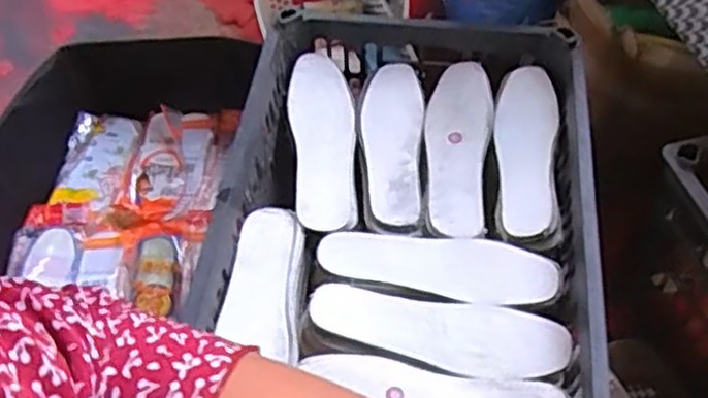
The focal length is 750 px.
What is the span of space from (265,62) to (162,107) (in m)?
0.31

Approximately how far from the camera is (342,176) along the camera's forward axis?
790 mm

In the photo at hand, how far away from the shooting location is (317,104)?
2.766 ft

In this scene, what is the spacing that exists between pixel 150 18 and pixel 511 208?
0.81 meters

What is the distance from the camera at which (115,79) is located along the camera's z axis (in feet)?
3.28

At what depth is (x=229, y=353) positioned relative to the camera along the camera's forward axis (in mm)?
314

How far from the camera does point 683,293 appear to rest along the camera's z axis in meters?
0.81

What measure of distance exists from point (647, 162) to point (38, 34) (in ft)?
3.32

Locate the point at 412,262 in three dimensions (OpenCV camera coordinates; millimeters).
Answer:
(56, 61, 721)

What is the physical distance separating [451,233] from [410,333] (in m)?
0.12

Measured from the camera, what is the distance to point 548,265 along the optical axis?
717mm

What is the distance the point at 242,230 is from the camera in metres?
0.73

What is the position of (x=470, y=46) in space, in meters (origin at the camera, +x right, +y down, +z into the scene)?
(0.133, -0.175, 0.862)

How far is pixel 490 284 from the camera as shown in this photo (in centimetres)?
69.8

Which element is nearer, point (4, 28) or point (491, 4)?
point (491, 4)

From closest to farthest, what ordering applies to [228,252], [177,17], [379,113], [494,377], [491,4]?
[494,377] → [228,252] → [379,113] → [491,4] → [177,17]

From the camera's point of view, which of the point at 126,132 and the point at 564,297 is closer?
the point at 564,297

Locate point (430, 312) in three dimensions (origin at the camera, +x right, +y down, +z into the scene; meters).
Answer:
(0.070, 0.104, 0.684)

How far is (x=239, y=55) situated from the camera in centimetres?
101.1

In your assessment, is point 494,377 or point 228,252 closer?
point 494,377

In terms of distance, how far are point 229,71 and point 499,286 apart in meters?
0.53

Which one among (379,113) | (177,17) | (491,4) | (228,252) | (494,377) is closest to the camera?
(494,377)

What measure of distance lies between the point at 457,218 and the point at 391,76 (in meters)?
0.21
